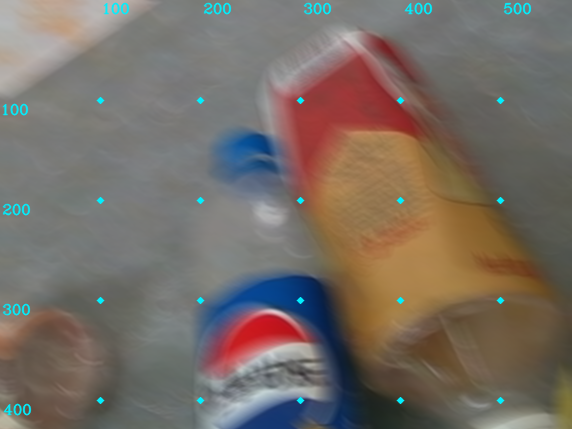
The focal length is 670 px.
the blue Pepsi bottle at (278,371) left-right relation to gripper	right
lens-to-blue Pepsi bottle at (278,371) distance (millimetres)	219
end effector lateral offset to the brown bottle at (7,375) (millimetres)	102 left
